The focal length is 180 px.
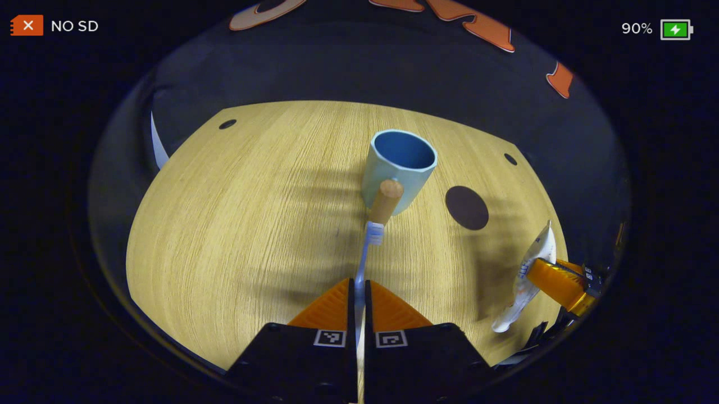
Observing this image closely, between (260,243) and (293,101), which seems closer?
(260,243)

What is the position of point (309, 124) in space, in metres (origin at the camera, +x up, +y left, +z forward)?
(0.224, 0.117, 0.377)

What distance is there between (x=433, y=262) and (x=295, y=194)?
224 millimetres

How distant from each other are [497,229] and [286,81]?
2.187 ft

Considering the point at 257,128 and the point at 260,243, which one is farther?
the point at 257,128

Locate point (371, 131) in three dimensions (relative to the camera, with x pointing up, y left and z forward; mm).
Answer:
(197, -29, 379)

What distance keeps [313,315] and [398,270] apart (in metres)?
0.144

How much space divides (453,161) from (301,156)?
12.47 inches

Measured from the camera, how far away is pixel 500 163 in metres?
0.398

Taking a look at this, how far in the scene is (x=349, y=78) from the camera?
1.214 ft

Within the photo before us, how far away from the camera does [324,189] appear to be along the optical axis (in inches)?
10.46

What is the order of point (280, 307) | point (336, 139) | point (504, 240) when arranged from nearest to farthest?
point (280, 307) < point (504, 240) < point (336, 139)

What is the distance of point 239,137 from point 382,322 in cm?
47.4

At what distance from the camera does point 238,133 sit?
0.343 meters

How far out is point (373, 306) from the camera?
9.9cm

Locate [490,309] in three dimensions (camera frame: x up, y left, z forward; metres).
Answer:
(-0.178, -0.201, 0.172)

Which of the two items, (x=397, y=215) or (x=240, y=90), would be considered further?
(x=240, y=90)

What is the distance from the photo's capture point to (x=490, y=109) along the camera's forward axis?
0.378 meters

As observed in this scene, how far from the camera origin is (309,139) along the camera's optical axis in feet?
1.111

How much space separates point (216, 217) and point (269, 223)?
0.333ft

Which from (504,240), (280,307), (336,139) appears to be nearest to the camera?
(280,307)

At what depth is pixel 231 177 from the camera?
0.861 ft

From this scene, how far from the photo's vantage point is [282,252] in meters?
0.206
